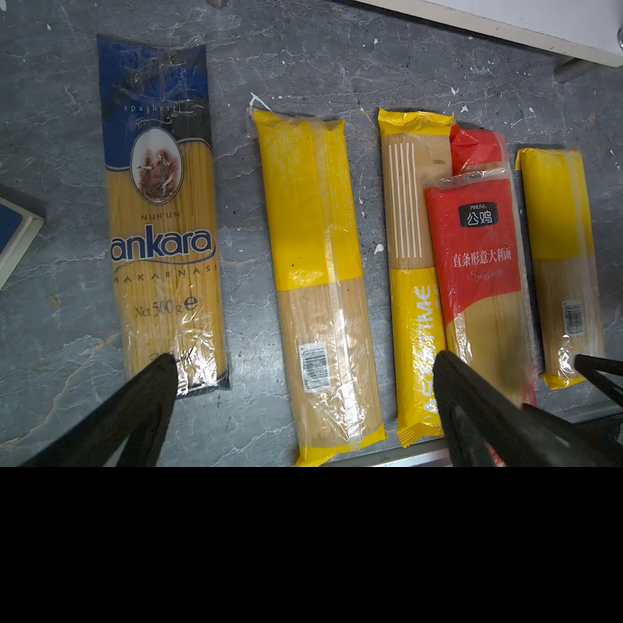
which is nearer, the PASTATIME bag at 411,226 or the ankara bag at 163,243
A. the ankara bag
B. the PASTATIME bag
A
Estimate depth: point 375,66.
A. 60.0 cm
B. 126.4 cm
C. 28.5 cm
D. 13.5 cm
C
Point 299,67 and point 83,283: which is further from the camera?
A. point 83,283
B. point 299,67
B
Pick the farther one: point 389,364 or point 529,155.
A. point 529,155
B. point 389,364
A
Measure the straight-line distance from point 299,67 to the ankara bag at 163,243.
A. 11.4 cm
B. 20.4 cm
B
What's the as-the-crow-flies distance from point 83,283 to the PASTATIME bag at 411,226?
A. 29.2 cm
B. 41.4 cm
A
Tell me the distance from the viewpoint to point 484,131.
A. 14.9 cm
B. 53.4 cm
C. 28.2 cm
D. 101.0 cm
C
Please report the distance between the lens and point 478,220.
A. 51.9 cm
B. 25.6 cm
B
